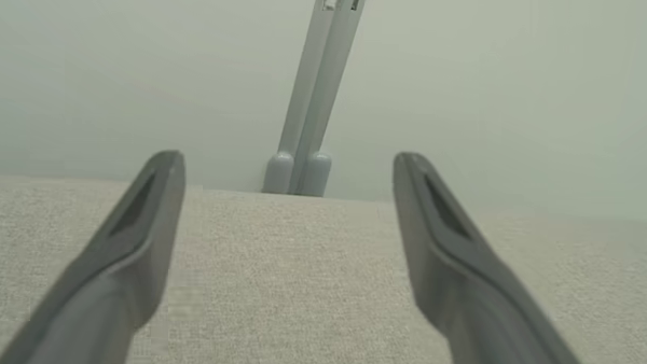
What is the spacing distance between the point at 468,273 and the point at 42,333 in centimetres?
6.2

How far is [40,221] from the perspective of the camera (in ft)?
1.048

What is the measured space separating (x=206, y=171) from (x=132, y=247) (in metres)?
0.664

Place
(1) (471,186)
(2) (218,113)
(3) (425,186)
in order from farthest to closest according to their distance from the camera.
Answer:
(1) (471,186) > (2) (218,113) > (3) (425,186)

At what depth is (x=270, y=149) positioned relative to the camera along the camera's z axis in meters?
0.749

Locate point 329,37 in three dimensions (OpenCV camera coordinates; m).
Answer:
(0.010, -0.193, 0.689)

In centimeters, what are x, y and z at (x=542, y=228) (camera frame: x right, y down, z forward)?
(19.6, 4.1, 49.3)

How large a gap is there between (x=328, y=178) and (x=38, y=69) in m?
0.436

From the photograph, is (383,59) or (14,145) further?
(383,59)

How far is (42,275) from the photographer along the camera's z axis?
28.2 centimetres

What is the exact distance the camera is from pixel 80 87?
610 millimetres

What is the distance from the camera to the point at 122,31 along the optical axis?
591 mm

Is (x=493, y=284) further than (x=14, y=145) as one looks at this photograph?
No

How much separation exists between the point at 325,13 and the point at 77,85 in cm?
32.4

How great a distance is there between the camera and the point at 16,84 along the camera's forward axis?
583 millimetres

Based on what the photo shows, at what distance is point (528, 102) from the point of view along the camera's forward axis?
859 millimetres

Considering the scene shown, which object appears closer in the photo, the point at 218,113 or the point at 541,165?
the point at 218,113

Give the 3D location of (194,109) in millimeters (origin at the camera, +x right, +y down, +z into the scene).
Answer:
(-168, -96, 676)

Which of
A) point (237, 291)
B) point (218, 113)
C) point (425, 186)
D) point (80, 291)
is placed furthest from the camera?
point (218, 113)

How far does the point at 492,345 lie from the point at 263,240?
297 millimetres

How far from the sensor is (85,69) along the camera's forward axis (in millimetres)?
600

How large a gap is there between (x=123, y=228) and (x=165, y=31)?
0.575m

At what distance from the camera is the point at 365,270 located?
0.365 metres
